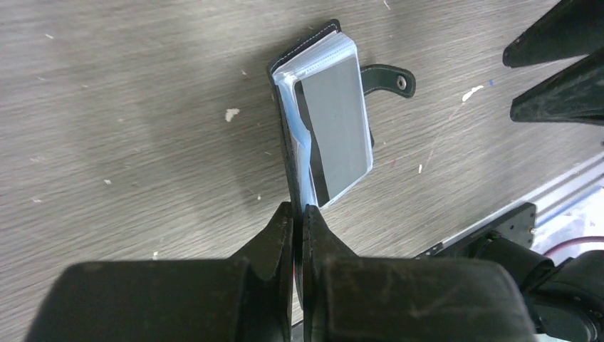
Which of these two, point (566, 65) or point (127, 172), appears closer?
point (127, 172)

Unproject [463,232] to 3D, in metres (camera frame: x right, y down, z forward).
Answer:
(0.184, 0.068, 0.349)

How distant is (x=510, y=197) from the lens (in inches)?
14.71

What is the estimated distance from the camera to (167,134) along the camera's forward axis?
0.609ft

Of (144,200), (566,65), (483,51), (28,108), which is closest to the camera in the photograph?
(28,108)

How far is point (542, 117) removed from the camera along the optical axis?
15.5 cm

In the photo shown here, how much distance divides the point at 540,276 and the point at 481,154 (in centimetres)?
13.2

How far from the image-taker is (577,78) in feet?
0.443

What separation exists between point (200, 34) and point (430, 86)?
19.4 cm

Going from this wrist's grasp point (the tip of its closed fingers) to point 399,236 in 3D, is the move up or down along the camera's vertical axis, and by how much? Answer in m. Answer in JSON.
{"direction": "down", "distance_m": 0.044}

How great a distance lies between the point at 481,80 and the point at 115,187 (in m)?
0.322

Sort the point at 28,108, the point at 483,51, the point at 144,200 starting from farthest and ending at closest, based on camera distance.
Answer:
the point at 483,51
the point at 144,200
the point at 28,108

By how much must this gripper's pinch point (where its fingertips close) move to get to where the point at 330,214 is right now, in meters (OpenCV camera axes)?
(0.027, 0.016, 0.108)

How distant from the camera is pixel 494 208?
14.34 inches

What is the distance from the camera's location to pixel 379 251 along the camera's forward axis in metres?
0.296

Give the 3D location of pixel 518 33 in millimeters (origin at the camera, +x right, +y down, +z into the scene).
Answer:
(215, -138, 301)

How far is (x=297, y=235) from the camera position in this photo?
0.107m

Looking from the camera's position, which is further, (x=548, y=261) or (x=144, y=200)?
(x=548, y=261)

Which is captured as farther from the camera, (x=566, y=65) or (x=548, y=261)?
(x=566, y=65)

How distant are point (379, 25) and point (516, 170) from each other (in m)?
0.262

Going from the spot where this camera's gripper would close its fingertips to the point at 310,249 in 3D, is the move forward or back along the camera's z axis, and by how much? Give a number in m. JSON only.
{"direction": "back", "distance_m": 0.062}

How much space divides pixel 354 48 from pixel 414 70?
94mm

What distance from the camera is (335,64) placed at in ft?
0.588

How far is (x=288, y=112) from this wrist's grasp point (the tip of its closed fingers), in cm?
4.9

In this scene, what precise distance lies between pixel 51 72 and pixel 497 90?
0.362 metres

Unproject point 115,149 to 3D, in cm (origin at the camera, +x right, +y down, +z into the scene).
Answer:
(-10.8, -1.3, 17.6)

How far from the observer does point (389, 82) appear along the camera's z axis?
23.9 cm
